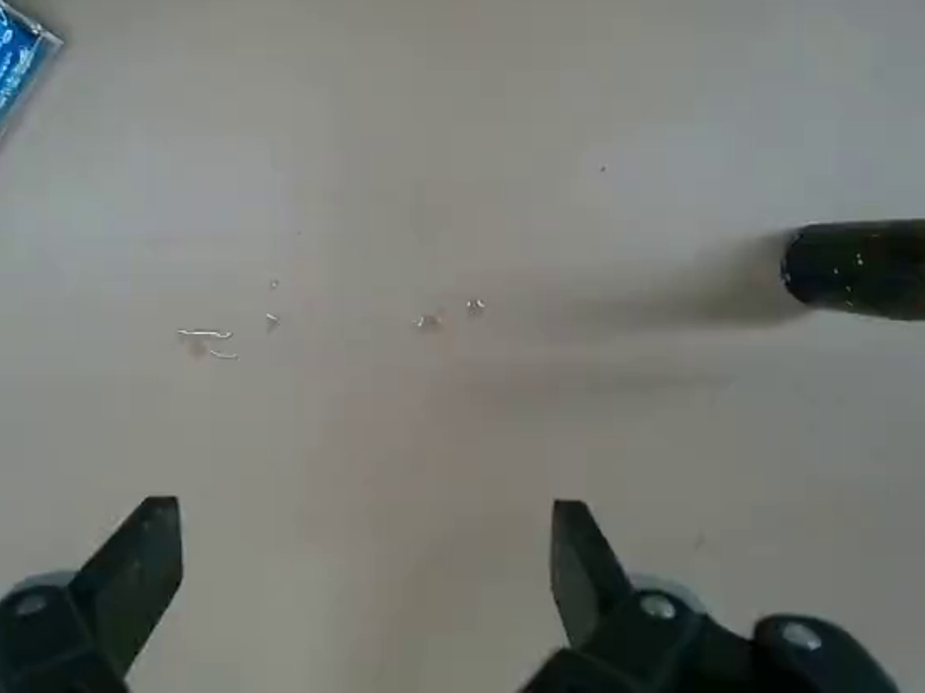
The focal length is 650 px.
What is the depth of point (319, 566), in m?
0.659
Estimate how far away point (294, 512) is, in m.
0.653
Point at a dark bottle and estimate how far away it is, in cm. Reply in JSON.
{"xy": [868, 269], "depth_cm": 53.6}
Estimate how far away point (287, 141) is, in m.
0.623
